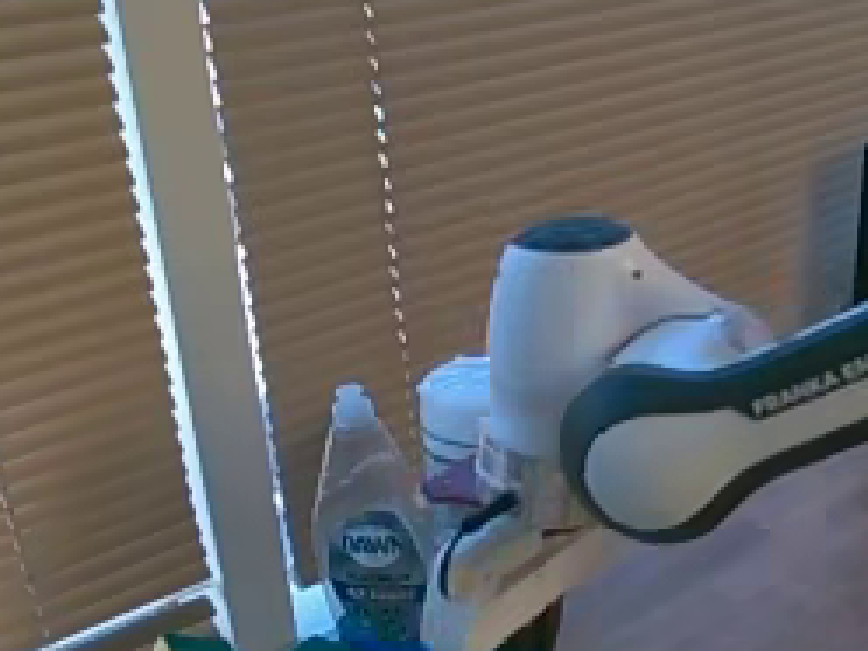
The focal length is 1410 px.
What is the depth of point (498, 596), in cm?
86.5
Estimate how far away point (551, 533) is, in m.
0.886
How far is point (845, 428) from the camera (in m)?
0.708
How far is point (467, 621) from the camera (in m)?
0.847
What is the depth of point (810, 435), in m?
0.713
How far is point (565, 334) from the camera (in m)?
0.802
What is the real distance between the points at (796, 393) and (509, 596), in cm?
25.7
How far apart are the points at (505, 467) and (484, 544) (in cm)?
4.9
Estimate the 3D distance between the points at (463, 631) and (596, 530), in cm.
14.2
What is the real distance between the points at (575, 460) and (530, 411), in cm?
9.1
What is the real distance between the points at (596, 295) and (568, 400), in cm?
6.6
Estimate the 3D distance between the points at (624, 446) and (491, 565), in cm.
15.3
